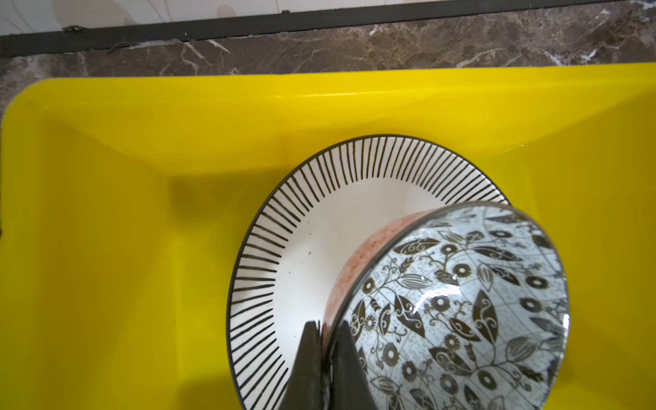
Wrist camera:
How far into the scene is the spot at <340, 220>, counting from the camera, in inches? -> 7 inches
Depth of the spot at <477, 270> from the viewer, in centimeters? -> 13 centimeters
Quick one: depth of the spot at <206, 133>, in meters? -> 0.13 meters
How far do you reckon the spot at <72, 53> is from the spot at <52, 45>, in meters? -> 0.02 meters
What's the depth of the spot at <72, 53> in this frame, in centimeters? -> 19 centimeters
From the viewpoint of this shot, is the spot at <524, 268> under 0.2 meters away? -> yes
